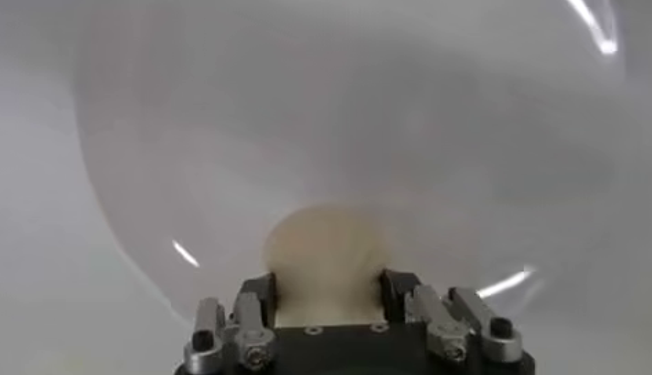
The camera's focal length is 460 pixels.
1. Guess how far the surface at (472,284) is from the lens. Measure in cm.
28.7
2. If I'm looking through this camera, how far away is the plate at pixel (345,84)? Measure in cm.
27.4
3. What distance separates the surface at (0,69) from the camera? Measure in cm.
26.1
